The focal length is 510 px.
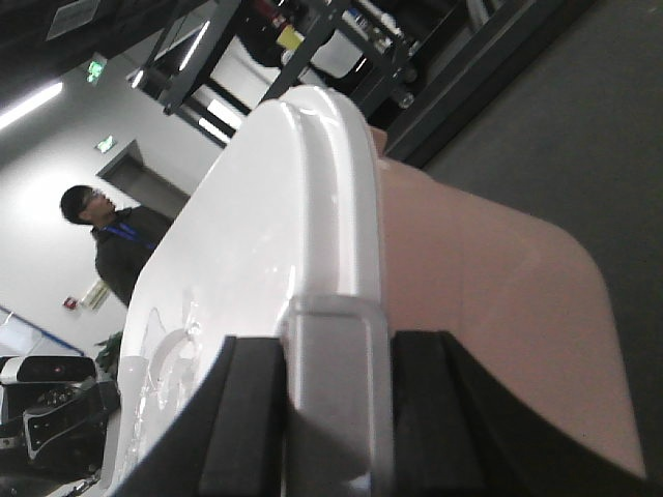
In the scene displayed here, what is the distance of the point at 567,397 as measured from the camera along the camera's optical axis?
170mm

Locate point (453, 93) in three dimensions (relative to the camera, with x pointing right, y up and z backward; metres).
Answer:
(0.228, 0.257, -0.952)

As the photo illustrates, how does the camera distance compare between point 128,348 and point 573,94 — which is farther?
point 573,94

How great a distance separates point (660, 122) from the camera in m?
0.526

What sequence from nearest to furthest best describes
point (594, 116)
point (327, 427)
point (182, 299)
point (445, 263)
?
1. point (327, 427)
2. point (445, 263)
3. point (182, 299)
4. point (594, 116)

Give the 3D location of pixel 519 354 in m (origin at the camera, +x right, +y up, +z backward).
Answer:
(0.058, -0.037, -0.157)

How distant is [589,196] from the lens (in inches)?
21.60

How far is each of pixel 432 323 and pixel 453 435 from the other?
6.7 cm

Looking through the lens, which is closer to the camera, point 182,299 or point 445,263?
point 445,263

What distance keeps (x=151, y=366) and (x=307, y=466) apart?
14.1cm

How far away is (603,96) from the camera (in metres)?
0.597

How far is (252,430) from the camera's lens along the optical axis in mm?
78

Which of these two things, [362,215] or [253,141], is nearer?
[362,215]

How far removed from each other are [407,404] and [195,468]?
35 mm

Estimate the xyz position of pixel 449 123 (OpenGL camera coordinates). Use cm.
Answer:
(22.5, 20.6, -97.3)

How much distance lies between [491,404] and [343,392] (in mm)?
26

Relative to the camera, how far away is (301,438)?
0.293 ft

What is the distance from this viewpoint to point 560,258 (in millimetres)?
188

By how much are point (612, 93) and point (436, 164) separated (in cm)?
44.4

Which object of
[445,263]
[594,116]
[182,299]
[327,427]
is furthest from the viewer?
[594,116]

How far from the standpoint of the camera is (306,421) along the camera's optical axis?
0.296 ft

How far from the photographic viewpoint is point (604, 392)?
174mm

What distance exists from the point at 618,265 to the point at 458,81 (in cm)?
59.4
